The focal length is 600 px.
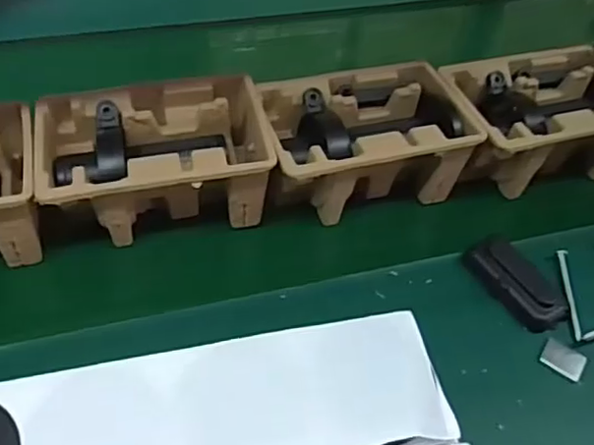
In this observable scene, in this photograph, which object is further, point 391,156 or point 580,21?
point 580,21

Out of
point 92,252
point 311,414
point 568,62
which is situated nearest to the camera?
point 311,414

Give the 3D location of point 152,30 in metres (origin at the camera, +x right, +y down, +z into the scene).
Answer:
(-0.254, -0.338, 1.035)

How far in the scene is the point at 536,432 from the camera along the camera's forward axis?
541 mm

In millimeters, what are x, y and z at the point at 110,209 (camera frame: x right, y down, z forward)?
(-182, -12, 579)

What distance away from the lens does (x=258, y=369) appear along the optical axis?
0.49 metres

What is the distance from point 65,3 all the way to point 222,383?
78.7cm

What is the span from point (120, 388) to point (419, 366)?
230mm

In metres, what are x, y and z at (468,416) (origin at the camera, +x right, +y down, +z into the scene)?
(0.152, 0.172, 0.556)

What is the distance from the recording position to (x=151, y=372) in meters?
0.47

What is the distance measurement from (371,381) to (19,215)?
1.121 feet

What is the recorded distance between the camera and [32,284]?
68.2cm

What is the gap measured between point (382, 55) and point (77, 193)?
2.875ft

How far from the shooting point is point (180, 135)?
0.63 m

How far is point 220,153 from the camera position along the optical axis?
0.58 meters

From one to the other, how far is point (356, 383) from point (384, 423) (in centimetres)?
3.7

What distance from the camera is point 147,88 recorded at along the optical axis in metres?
0.64

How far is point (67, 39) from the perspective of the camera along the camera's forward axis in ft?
3.26

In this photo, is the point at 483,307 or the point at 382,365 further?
the point at 483,307

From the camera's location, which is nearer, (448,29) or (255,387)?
(255,387)

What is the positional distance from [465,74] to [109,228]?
44.4cm

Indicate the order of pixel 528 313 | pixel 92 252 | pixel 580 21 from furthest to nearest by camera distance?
pixel 580 21, pixel 92 252, pixel 528 313

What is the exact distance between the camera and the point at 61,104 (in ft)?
2.01
